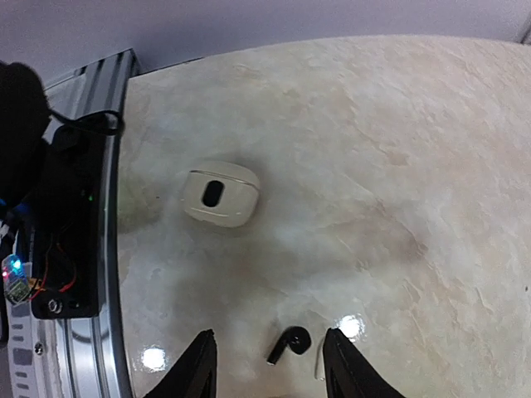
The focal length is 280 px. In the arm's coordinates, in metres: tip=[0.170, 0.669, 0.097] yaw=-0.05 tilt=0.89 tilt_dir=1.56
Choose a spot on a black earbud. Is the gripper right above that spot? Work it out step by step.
Black earbud: pixel (295, 337)
Spot straight below the gripper: (276, 336)
Gap right in the image ≈ 0.012 m
Gap up in the image ≈ -0.001 m
Image right, in the arm's axes = (cos(yaw), sin(yaw)) = (cos(-0.05), sin(-0.05)) = (0.999, -0.050)
Image up, in the arm's axes = (-sin(yaw), cos(yaw)) = (0.050, 0.999)
Move = gap right · image right + gap up · image up = 0.012 · (0.999, -0.050) + (-0.001) · (0.050, 0.999) = (0.012, -0.002) m
Goal = tip + move = (0.170, 0.669) + (0.012, -0.002) = (0.182, 0.667) m
Length of the move = √(0.012² + (-0.002)²) = 0.012 m
Lined up (within 0.02 m)? 0.012 < 0.02, so yes
